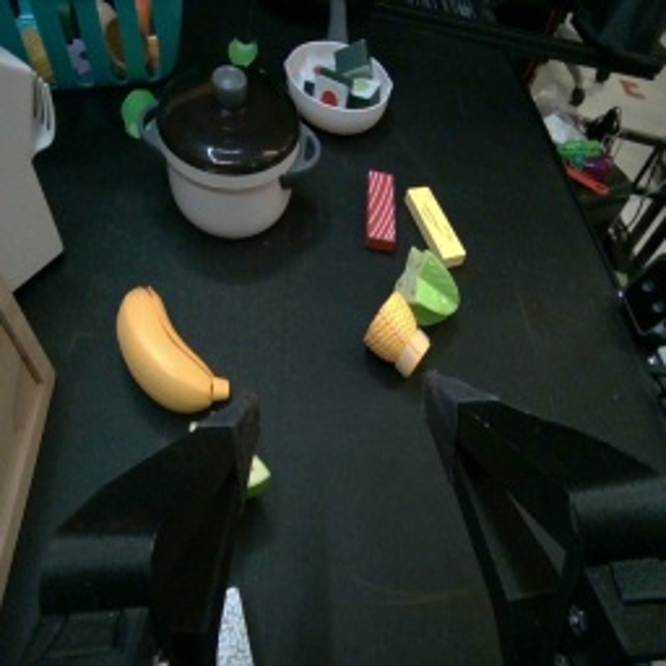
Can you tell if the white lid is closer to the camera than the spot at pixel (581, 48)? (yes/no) I can't spot any white lid.
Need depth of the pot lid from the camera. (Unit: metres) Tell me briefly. Maybe 0.308 m.
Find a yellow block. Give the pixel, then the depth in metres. (433, 227), 0.374 m
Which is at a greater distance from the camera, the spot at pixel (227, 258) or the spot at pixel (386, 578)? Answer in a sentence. That would be the spot at pixel (227, 258).
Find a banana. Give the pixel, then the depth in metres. (170, 352), 0.255 m
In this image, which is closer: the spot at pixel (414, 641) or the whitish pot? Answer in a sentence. The spot at pixel (414, 641) is the nearer one.
